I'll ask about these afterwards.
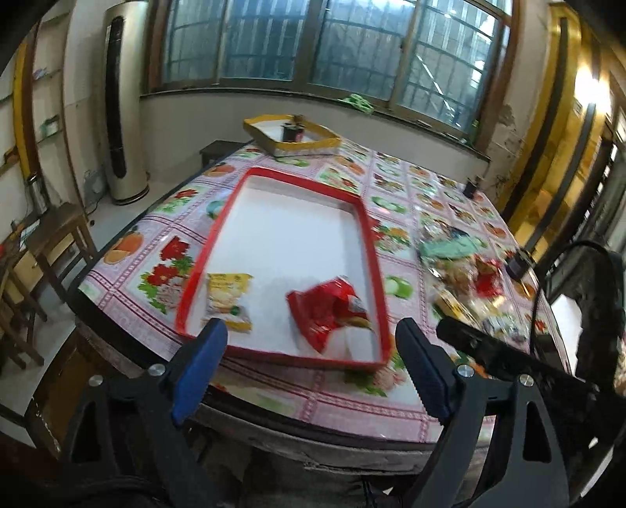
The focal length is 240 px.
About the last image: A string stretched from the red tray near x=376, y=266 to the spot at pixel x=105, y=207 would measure 2.202m.
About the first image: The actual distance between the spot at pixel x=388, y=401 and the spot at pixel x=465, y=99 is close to 1.909m.
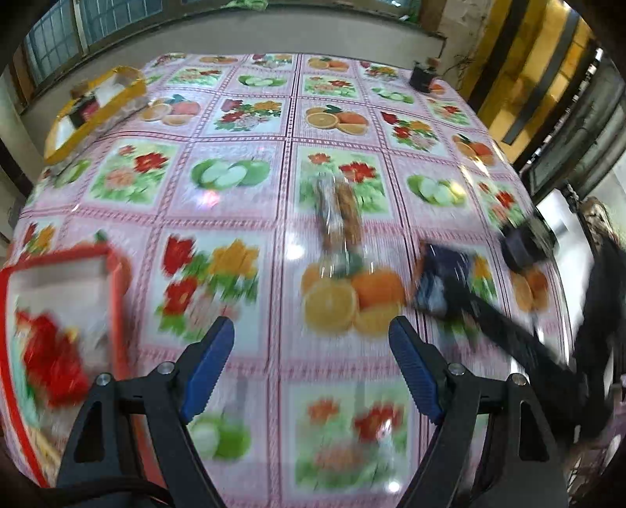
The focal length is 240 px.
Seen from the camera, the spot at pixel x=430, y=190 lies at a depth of 0.254m.
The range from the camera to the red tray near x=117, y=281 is 0.135m.
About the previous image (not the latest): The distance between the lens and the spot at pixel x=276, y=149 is 0.501m.
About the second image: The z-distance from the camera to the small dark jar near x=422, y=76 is 0.365m.
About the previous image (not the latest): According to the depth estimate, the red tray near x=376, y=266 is 0.306m from the camera.
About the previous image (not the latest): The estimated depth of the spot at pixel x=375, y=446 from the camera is 0.172m.
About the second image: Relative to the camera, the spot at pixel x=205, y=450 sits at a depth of 0.127m.
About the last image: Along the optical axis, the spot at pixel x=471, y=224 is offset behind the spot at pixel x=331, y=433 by 0.095m.
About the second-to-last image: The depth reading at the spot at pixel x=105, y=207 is 1.461m.
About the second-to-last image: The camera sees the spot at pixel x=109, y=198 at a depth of 1.548m.
